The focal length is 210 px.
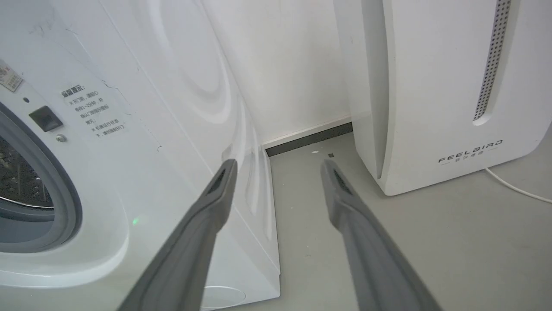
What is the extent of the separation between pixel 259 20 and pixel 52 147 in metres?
0.552

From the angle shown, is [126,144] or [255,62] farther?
[255,62]

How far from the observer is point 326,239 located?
20.49 inches

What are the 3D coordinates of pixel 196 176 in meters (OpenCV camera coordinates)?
(-0.093, 0.028, 0.252)

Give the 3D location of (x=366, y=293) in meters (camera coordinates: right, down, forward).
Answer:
(0.027, 0.041, 0.061)

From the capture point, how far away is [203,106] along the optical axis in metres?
0.339

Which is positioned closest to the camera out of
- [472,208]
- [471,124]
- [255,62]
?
[471,124]

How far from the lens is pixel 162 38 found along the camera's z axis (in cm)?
27.2

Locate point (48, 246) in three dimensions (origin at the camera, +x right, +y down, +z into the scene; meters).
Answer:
(-0.361, 0.148, 0.316)

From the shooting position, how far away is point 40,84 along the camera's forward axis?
16.2cm

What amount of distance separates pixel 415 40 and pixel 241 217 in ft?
1.252

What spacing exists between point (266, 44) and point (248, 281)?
0.601 m

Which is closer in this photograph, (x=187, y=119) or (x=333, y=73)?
(x=187, y=119)

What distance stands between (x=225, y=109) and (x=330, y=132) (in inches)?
18.56

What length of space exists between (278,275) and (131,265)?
272mm

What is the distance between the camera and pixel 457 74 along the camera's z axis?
1.115 ft

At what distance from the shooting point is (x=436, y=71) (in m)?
0.336

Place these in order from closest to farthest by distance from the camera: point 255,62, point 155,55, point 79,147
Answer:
point 79,147 → point 155,55 → point 255,62

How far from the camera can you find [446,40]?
0.307 meters

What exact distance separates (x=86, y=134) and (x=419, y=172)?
59.7 centimetres

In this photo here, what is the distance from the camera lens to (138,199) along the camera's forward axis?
0.241 metres

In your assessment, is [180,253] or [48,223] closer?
[180,253]

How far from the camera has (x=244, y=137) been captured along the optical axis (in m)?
0.551
